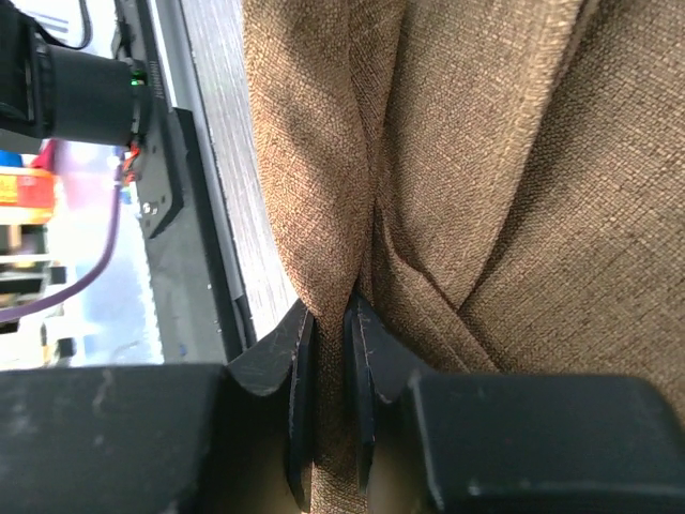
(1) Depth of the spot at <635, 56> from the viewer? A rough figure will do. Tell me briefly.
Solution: From the lens, the spot at <635, 56> is about 9cm away.
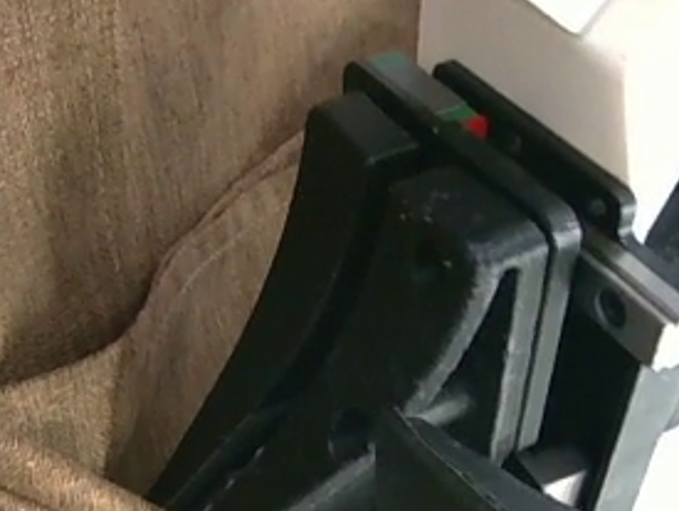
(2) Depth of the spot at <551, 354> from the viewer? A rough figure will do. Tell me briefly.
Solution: From the lens, the spot at <551, 354> is about 16cm away.
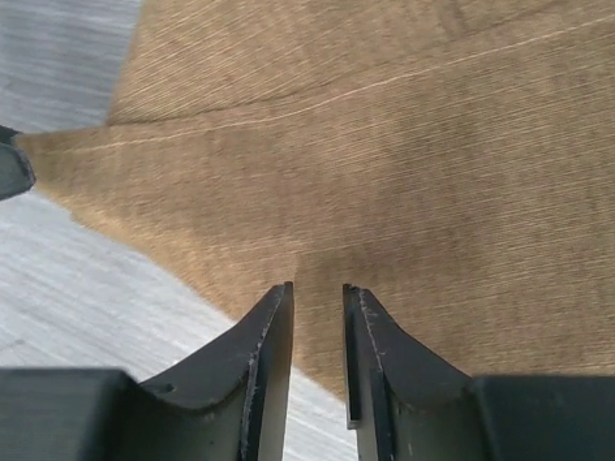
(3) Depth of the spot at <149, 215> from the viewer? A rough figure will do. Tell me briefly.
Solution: From the lens, the spot at <149, 215> is about 18cm away.
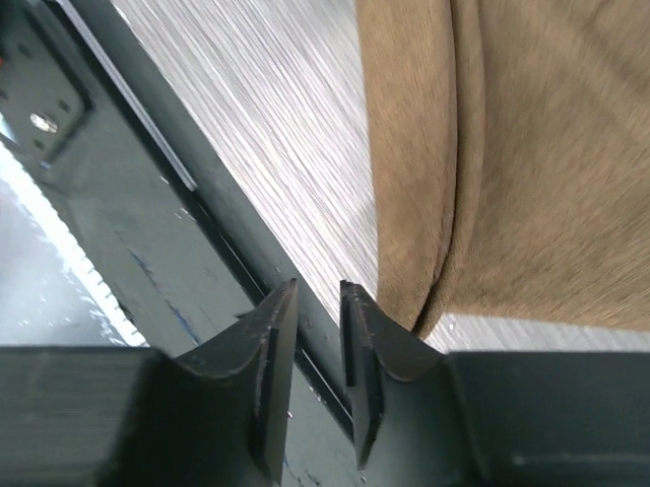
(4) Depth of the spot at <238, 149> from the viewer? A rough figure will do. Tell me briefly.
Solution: From the lens, the spot at <238, 149> is about 22cm away.
